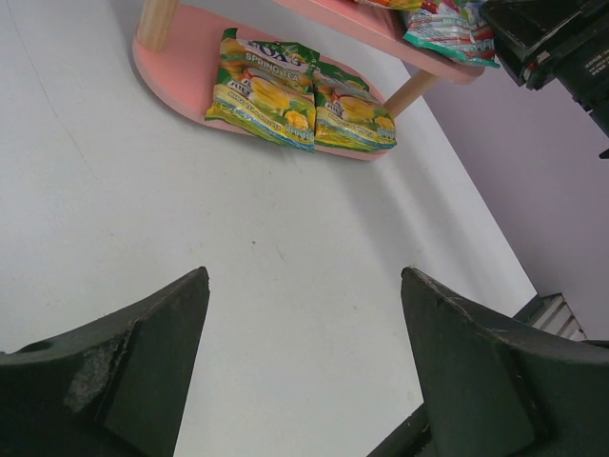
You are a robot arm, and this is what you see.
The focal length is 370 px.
Where is the candy bag at pixel [263, 89] left-right relative to the gripper fingers, and how far, in cm? 4.8 centimetres to the left
Tell me the distance from the camera to the candy bag at pixel [263, 89]. Report lengths in cm. roughly 42.6 centimetres
